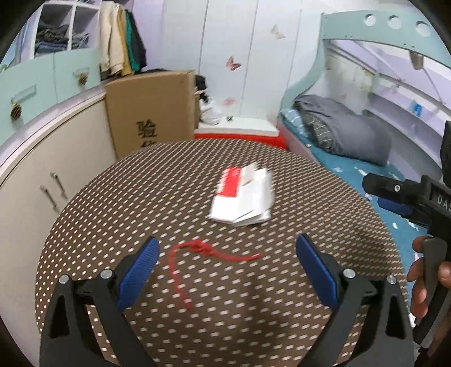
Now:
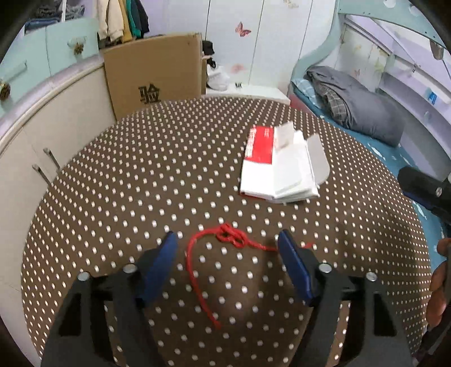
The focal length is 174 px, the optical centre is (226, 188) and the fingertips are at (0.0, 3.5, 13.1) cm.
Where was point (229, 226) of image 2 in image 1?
[200, 242]
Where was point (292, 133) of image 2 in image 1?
[254, 173]
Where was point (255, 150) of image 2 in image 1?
[225, 186]
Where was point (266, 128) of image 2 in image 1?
[236, 168]
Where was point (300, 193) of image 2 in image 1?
[253, 218]
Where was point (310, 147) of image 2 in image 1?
[266, 183]
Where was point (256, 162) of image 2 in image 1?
[224, 196]
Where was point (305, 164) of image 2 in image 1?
[261, 196]
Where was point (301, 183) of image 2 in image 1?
[255, 211]
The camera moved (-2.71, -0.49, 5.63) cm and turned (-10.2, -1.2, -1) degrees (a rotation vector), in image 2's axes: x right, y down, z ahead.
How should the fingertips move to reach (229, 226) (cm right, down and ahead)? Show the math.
Same point in image 1: (200, 242)
Lens distortion: small
Without the rotation = (200, 242) rotated by (10.2, 1.2, 1) degrees = (204, 209)
Shift in x = 204 - 229 = -25 px
Pixels from centre = 204 - 226 = -22 px
Depth = (focal length * move right - pixels from centre * move ahead) / shift = (174 * (-2.71) - (-22) * 5.63) / (-25) = (-471.54 - (-123.86)) / (-25) = -347.68 / (-25) = 13.9 cm
Right of the camera = (x - centre x) * depth / focal length = (229 - 226) * 13.9 / 174 = 0.2 cm
Down from the camera = (y - centre y) * depth / focal length = (226 - 188) * 13.9 / 174 = 3.0 cm
From the fingertips = (right, down, depth) - fingertips = (0.2, 3.0, 13.9) - (0.0, 3.5, 13.1) = (0.2, -0.5, 0.8) cm
Between the fingers? maybe
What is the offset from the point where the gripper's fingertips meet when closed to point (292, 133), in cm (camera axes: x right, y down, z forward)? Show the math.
Same point in image 1: (254, 173)
Lens distortion: too large to triangulate
Depth by eye: about 17.8 cm
Right of the camera: about 7.3 cm
Down from the camera: about -6.1 cm
From the fingertips = (right, down, depth) - fingertips = (7.3, -6.1, 17.8) - (0.0, 3.5, 13.1) = (7.3, -9.6, 4.7) cm
Between the fingers? no
